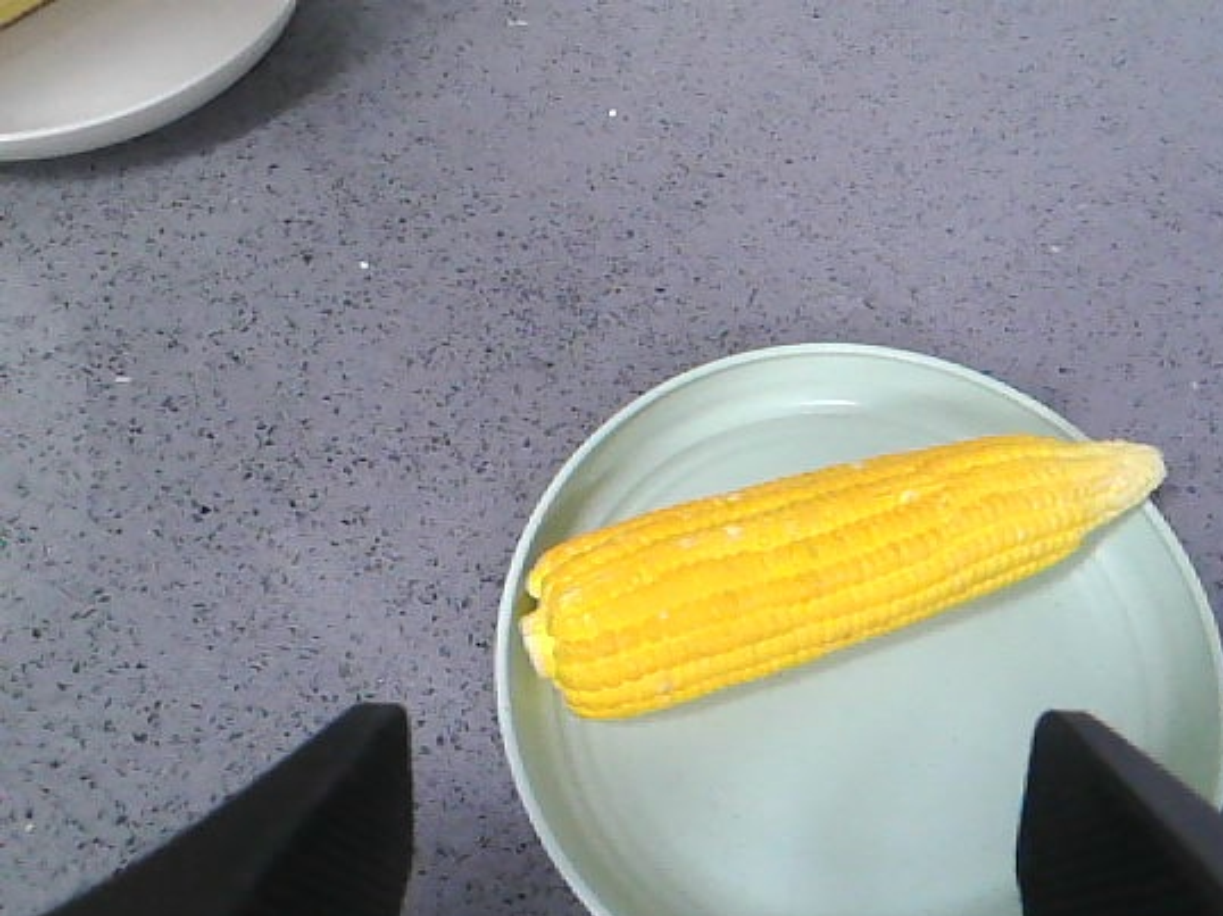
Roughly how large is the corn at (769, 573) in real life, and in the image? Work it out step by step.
Real span ≈ 17.8 cm
Edges: (527, 651), (1155, 450)
Span in the image = √((1155 - 527)² + (651 - 450)²) = 659 px
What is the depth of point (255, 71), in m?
0.41
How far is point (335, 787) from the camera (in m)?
0.10
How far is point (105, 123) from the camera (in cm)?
35.9
